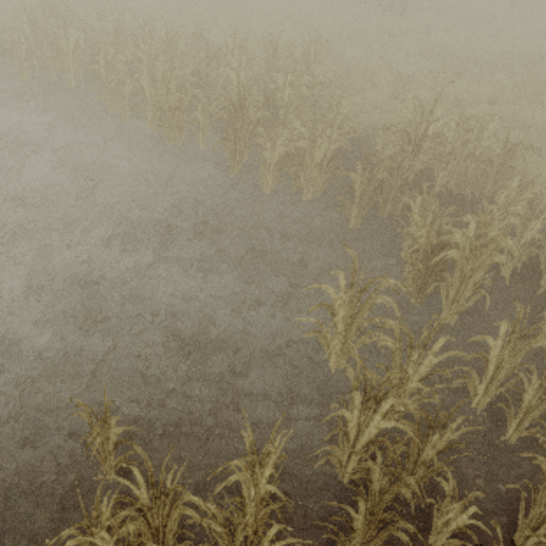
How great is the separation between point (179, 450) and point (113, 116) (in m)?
9.13

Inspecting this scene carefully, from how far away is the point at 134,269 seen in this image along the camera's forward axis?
8.95 metres

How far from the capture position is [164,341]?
7.85m

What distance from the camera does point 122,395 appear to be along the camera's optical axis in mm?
7042

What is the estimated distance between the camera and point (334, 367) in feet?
25.4

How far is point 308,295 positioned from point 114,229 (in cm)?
360

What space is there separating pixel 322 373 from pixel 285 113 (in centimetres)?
631

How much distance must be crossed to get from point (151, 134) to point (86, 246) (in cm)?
427

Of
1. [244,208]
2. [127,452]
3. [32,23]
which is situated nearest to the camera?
[127,452]

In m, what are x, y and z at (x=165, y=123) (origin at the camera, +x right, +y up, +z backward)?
(-2.38, 3.25, -11.97)

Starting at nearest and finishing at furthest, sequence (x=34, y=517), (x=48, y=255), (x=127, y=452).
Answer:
(x=34, y=517) < (x=127, y=452) < (x=48, y=255)

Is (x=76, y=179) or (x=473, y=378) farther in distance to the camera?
(x=76, y=179)

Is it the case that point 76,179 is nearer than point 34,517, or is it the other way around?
point 34,517

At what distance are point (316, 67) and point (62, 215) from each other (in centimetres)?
609

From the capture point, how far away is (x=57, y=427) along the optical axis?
21.5 ft

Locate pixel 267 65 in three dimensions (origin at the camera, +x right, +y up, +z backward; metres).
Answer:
(-0.20, 4.48, -12.27)

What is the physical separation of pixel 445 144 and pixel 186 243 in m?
5.22

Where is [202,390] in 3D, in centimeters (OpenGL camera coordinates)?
(-96, -153, -730)

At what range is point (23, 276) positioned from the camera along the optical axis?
851 cm

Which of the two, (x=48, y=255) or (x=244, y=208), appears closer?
(x=48, y=255)

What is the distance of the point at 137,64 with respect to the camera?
41.2 feet

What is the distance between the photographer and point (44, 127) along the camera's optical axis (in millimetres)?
12341

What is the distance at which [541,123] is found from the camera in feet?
44.6
